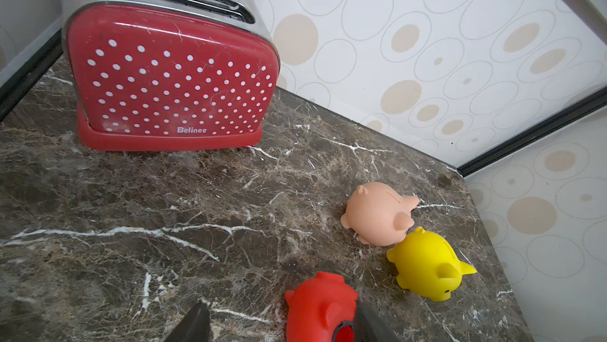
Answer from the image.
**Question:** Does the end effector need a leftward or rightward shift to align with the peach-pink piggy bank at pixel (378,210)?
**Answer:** Right.

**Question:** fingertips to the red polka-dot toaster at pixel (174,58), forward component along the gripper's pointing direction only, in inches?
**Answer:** Approximately 8.8 inches.

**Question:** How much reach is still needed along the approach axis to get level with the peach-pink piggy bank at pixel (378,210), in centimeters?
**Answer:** Approximately 27.7 centimeters.

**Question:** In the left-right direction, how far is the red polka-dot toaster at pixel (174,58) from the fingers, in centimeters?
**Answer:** 11.7 centimeters to the left.

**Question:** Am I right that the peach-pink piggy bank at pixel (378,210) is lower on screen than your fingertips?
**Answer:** No.

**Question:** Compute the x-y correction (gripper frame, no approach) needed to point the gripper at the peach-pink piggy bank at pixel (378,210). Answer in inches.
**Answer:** 6.9 inches to the right, 5.0 inches down.

